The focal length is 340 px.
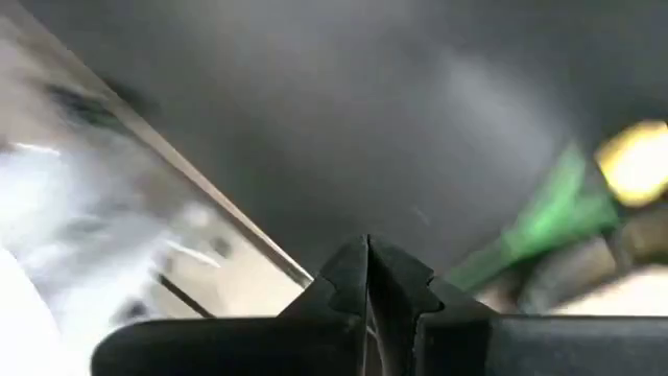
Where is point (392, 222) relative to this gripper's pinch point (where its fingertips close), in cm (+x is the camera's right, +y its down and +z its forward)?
(4.5, 1.9, 25.1)

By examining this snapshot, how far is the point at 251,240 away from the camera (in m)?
0.42

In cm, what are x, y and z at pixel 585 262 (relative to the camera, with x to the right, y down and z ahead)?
(22.4, 6.9, 30.7)

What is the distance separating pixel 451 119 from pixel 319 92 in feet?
0.40

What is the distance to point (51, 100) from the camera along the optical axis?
39.4 centimetres

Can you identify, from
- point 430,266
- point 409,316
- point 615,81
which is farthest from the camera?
point 430,266

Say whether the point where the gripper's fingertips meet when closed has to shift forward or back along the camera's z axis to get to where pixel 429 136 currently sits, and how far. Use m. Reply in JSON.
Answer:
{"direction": "forward", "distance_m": 0.202}

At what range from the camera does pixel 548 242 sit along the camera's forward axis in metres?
0.32

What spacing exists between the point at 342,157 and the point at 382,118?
57 millimetres

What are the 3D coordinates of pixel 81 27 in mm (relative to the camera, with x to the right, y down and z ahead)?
(-273, -169, 353)

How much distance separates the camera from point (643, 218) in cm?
28.5

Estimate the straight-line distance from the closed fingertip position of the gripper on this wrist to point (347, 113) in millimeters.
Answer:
230

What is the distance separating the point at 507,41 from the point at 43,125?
0.51m

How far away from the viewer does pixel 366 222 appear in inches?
14.52

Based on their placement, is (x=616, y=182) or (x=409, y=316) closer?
(x=409, y=316)

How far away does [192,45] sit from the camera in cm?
33.1

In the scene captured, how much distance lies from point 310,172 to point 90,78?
0.27 meters

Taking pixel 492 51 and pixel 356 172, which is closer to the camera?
pixel 492 51

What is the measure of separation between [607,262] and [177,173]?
45.6cm

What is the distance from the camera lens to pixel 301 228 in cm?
39.5

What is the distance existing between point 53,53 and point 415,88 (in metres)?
0.40

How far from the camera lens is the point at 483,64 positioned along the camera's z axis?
0.28 m

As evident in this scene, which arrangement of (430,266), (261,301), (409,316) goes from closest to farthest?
(409,316) < (430,266) < (261,301)

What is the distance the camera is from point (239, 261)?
1.464ft

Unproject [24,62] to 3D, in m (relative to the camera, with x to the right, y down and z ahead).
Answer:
(-0.369, -0.146, 0.392)

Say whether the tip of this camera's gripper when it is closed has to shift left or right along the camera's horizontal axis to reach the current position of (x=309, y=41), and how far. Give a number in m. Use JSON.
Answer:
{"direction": "left", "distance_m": 0.038}
